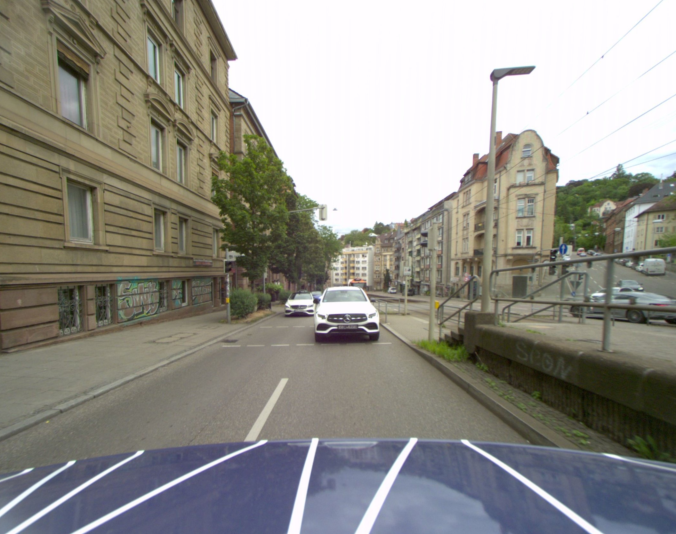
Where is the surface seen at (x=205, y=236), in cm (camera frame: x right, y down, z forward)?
(-756, -170, 1606)

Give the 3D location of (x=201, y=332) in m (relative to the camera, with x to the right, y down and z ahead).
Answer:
(-5.20, 2.48, 10.44)

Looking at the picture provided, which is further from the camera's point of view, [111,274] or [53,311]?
[111,274]

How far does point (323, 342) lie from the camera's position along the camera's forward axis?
28.6ft

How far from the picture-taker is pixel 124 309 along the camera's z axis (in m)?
9.52

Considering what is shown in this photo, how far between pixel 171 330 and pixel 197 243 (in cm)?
582

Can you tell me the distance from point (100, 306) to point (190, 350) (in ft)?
12.3

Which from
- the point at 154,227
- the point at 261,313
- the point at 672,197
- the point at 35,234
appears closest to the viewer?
the point at 35,234

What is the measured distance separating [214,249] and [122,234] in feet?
28.0

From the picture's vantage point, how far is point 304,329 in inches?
467

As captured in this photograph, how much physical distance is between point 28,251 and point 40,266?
46 cm

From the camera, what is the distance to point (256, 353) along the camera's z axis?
24.7 feet

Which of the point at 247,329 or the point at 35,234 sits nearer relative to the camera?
the point at 35,234

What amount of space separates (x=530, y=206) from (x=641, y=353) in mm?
39529

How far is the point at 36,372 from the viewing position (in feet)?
17.1

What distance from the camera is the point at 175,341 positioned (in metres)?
8.66

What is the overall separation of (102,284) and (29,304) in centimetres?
224

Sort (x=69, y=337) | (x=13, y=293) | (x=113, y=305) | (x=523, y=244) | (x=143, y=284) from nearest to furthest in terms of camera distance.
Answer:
(x=13, y=293)
(x=69, y=337)
(x=113, y=305)
(x=143, y=284)
(x=523, y=244)

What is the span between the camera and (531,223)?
36860 millimetres

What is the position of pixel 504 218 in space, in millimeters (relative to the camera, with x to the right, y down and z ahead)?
(20580, -5903, 38957)

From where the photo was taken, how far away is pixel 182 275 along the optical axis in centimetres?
1344

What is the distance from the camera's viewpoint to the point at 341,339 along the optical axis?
906cm

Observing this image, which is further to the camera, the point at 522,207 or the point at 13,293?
the point at 522,207
